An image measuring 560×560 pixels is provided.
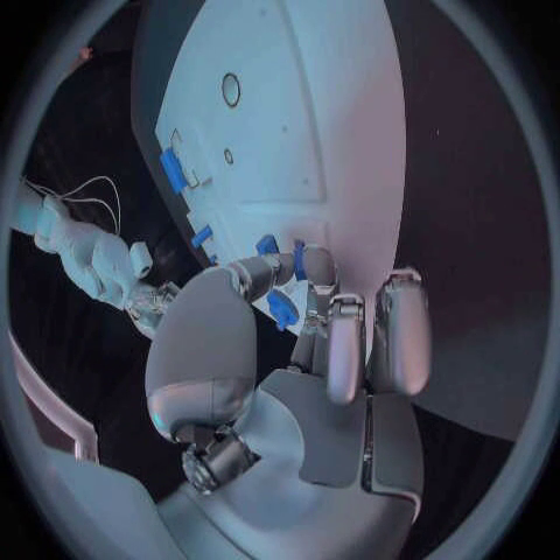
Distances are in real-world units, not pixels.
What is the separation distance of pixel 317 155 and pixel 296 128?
1.8 cm

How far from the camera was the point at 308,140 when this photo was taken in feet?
0.261

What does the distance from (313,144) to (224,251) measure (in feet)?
0.761

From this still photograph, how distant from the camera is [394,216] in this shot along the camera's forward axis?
0.077 metres

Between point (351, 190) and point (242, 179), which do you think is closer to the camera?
point (351, 190)

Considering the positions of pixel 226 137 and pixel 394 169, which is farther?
pixel 226 137

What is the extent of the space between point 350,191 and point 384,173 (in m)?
0.024

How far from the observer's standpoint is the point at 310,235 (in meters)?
0.127

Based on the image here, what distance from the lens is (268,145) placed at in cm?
9.7

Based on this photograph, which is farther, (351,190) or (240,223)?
(240,223)

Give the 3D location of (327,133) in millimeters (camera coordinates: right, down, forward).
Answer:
(26, -68, 74)

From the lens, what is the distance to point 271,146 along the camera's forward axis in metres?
0.096

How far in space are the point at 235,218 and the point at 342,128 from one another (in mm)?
154

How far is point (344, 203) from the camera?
95 millimetres

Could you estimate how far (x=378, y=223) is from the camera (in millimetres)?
87

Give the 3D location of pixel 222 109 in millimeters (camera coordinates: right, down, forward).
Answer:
(-50, -115, 98)

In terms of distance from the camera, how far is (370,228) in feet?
0.303

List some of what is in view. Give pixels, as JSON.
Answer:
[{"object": "small blue peg", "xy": [299, 260]}]
